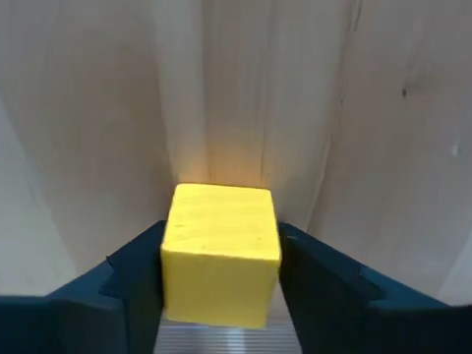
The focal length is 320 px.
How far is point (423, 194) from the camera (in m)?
0.09
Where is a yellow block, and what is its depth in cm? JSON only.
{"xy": [219, 251], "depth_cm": 7.5}
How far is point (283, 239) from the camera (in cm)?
9.4
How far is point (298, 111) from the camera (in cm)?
8.2
